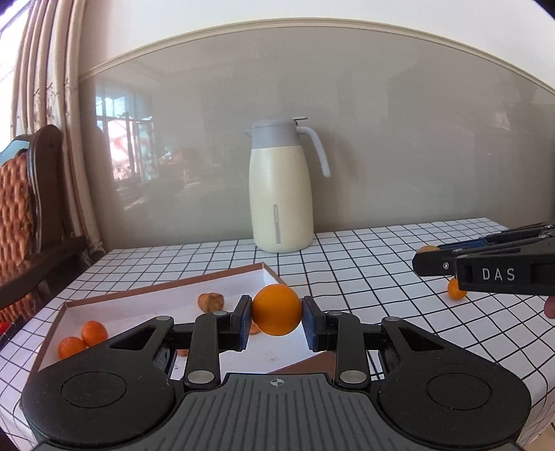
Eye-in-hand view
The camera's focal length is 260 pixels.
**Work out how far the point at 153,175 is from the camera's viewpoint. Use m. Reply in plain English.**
The point at 153,175 lies at roughly 0.62m from the camera.

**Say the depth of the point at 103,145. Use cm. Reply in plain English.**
The depth of the point at 103,145 is 59cm.

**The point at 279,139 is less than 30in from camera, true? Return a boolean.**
True

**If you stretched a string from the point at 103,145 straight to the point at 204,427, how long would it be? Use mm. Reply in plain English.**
Straight-line distance, the point at 103,145 to the point at 204,427: 792mm.

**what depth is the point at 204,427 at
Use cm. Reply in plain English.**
The depth of the point at 204,427 is 4cm.

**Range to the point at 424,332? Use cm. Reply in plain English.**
The depth of the point at 424,332 is 8cm.

